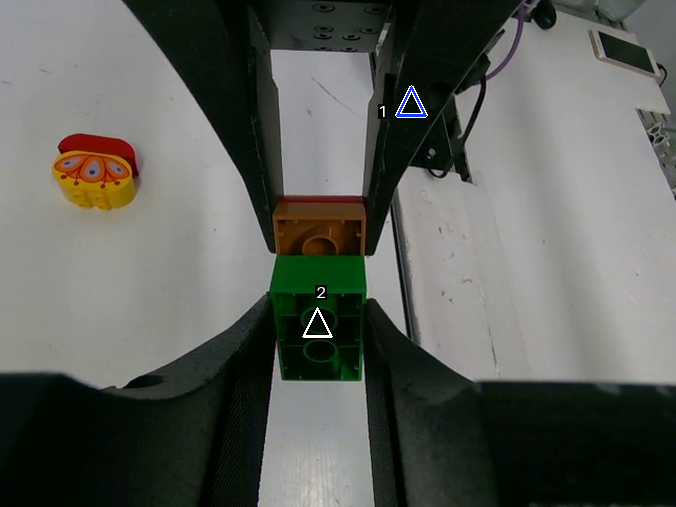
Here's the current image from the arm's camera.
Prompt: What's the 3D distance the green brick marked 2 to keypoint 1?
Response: Approximately 8 cm

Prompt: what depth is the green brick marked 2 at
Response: Approximately 15 cm

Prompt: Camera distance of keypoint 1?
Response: Approximately 11 cm

